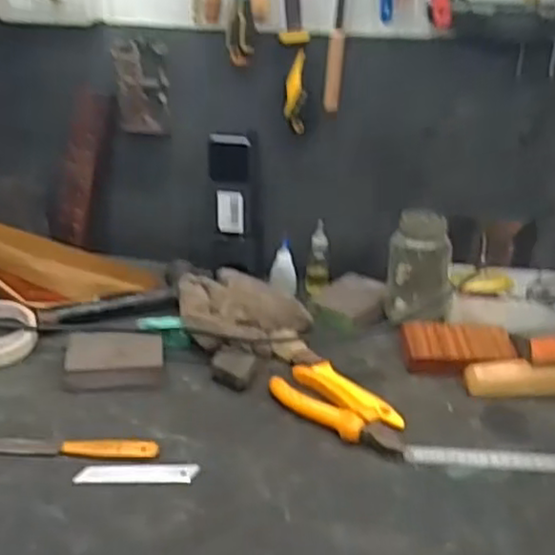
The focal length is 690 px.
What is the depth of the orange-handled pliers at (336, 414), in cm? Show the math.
Edge pixels: (270, 377), (404, 452)
Physical size across the view ≈ 15.2 cm
Size in pixels = √((404 - 270)² + (452 - 377)²) = 154 px
Distance from the camera = focal length · physical size / size in pixels = 690 · 15.2 / 154 = 68.1 cm
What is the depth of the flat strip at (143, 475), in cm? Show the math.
Edge pixels: (76, 474), (197, 473)
Physical size across the view ≈ 10.6 cm
Size in pixels = √((197 - 76)² + (474 - 473)²) = 121 px
Distance from the camera = focal length · physical size / size in pixels = 690 · 10.6 / 121 = 60.4 cm
